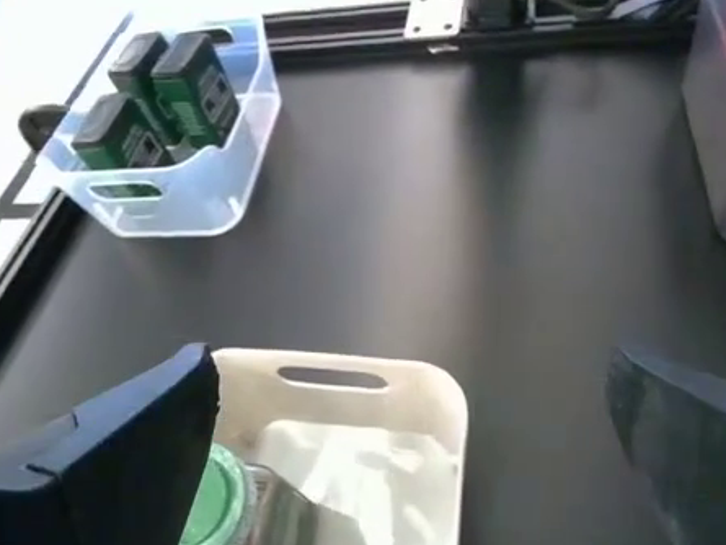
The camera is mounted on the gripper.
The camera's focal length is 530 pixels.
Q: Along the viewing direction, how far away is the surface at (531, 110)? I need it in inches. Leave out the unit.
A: 17.5
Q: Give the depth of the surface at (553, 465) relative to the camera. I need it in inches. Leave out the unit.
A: 11.1
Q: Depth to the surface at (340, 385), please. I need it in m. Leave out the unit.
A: 0.269
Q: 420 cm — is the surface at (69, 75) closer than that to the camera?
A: yes
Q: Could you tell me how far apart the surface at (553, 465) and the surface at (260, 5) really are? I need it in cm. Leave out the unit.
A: 58.1
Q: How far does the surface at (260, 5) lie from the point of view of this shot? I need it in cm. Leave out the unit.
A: 62.0
